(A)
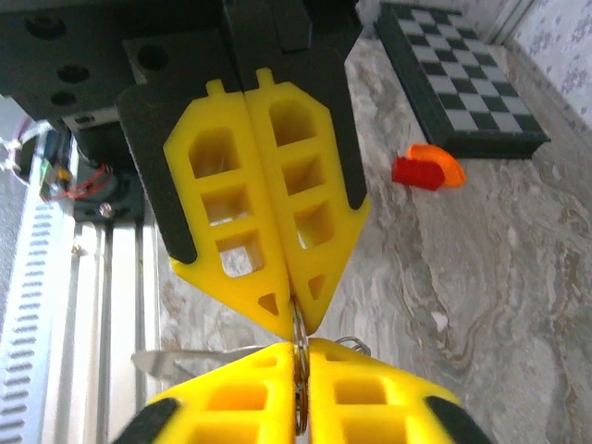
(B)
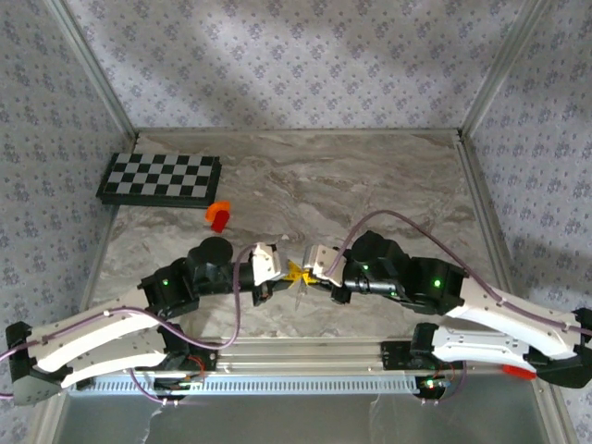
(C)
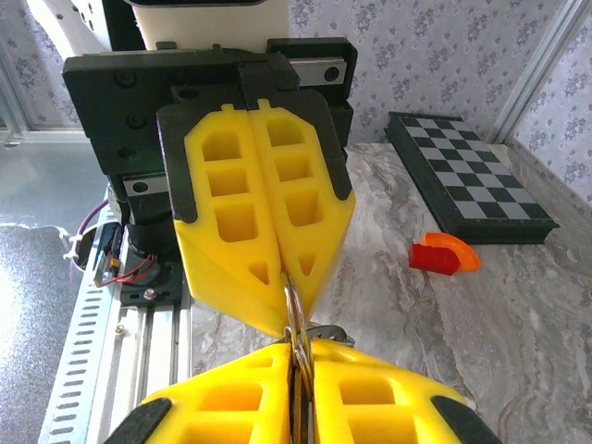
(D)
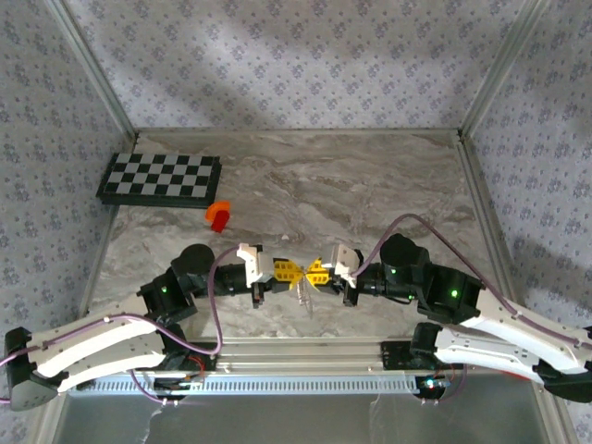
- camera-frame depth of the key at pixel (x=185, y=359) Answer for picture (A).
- 33.1 cm.
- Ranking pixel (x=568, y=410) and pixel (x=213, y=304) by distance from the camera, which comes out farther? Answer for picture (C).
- Pixel (x=568, y=410).
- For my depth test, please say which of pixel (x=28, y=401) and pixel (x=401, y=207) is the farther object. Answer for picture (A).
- Pixel (x=401, y=207).
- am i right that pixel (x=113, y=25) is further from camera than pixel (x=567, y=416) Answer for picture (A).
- Nope.
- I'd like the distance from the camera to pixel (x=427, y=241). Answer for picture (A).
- 45.2 cm.
